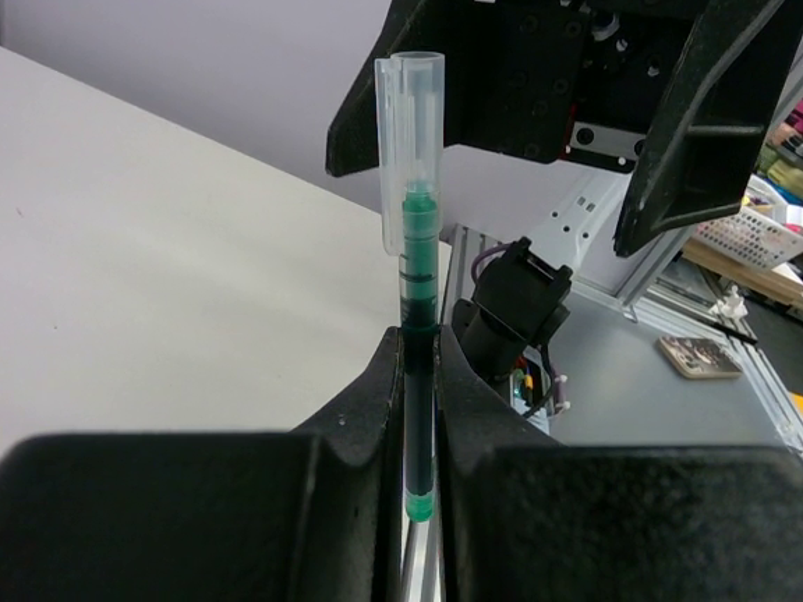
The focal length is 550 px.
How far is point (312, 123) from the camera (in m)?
0.79
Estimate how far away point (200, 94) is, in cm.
78.6
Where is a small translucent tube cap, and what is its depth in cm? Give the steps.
Position in the image: (410, 75)
Edge pixels: (379, 153), (439, 153)
Size in pixels = 439 − 379 = 60 px
Physical size ≈ 1.3 cm
Distance = focal length × physical size ÷ size in pixels = 550 × 1.3 ÷ 60 = 11.9 cm
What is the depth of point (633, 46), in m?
0.18
